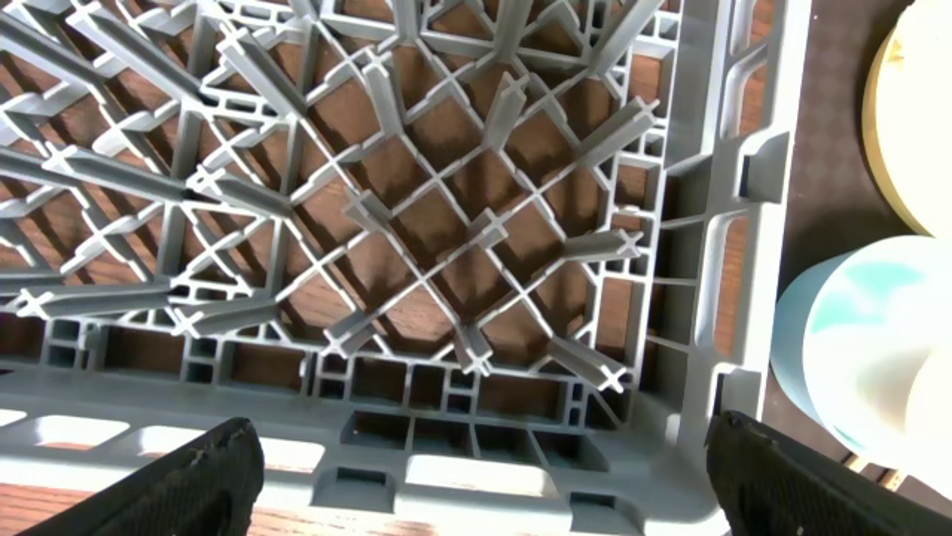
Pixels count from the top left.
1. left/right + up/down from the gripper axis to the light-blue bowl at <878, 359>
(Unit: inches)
To center the light-blue bowl at <878, 359> on the tool axis, the gripper moves 7.4 in right and 2.5 in down.
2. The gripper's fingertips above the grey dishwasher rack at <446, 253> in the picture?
No.
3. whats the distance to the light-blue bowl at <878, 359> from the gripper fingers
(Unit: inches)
Estimated at 9.0 in.
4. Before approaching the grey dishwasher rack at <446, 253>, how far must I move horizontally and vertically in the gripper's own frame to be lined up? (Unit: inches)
Aligning the claw with the grey dishwasher rack at <446, 253> in the gripper's frame takes 0.7 in left and 1.5 in down.
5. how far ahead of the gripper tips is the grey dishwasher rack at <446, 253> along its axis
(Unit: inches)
Something like 6.8 in.
